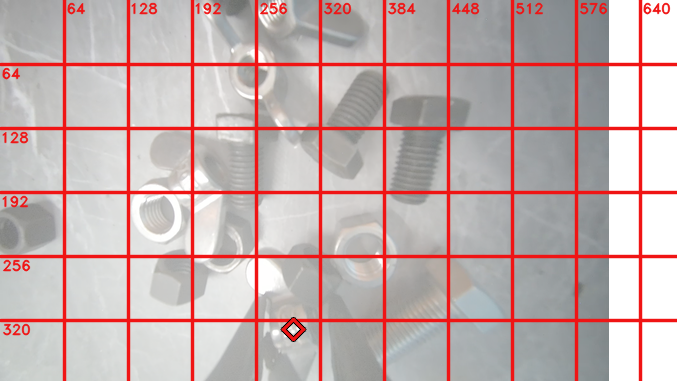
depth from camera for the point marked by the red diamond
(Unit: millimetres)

83

